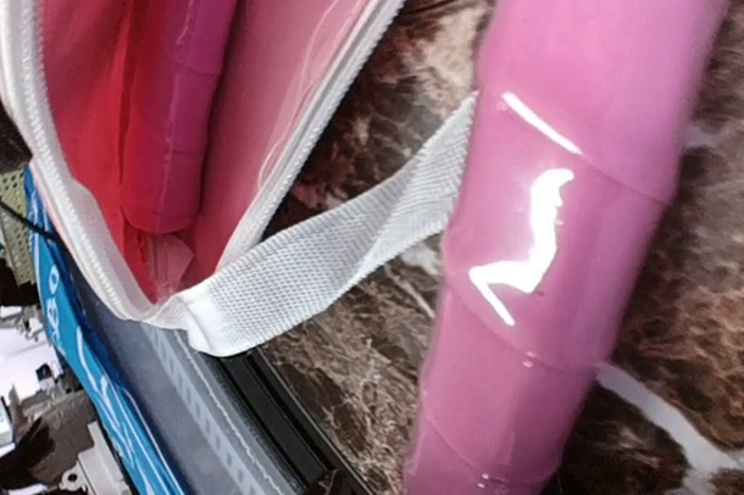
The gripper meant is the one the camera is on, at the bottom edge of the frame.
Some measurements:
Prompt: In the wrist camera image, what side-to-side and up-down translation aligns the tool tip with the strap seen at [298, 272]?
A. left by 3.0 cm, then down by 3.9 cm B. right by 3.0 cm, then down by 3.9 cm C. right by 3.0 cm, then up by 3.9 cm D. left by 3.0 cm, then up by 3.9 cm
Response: D.

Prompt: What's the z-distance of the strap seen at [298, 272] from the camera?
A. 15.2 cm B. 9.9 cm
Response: B.

